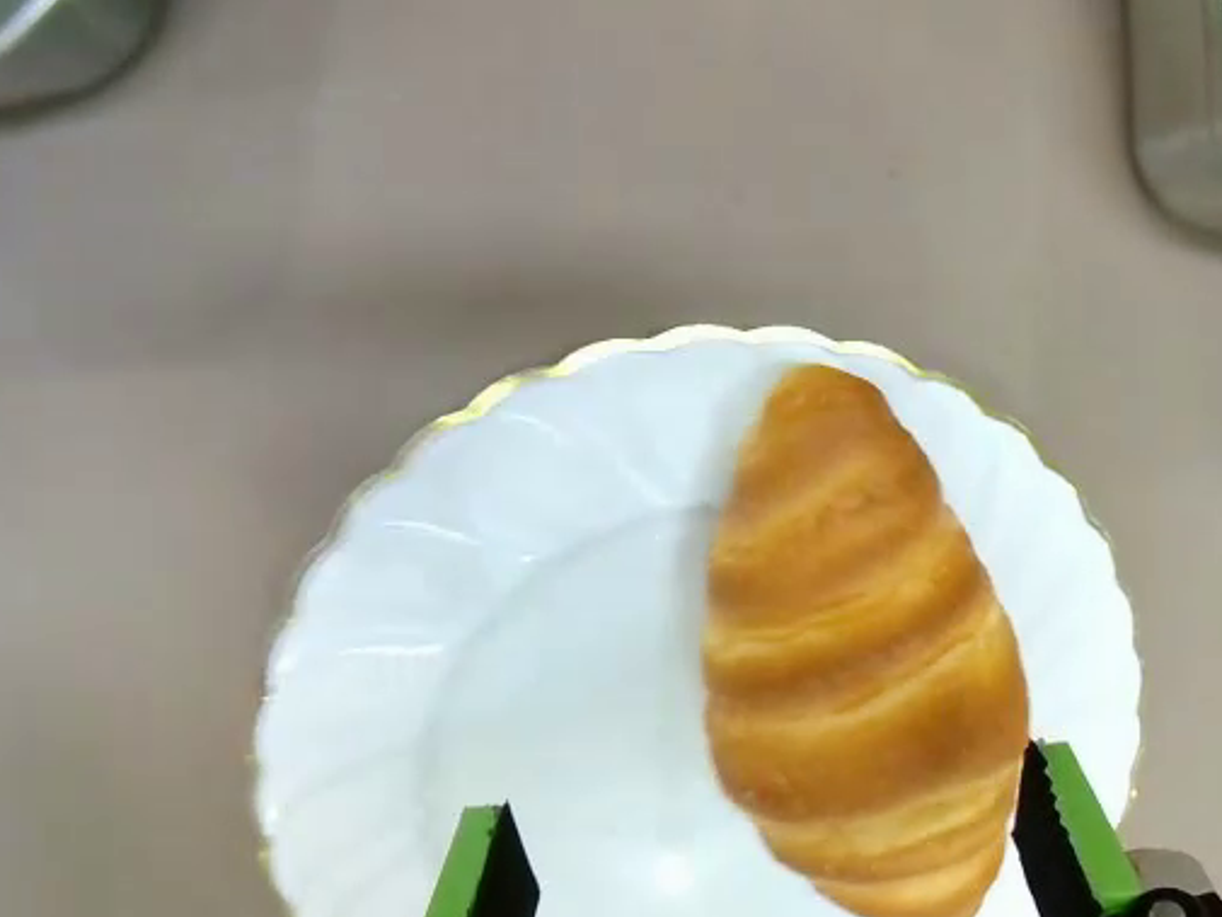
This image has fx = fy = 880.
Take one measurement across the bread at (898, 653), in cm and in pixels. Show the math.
Real size ≈ 6.6 cm
Endpoints: (702, 653), (1019, 653)
Apparent size = 1019 − 702 = 317 px
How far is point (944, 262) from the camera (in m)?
0.19
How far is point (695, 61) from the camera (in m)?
0.17
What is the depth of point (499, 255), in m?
0.18
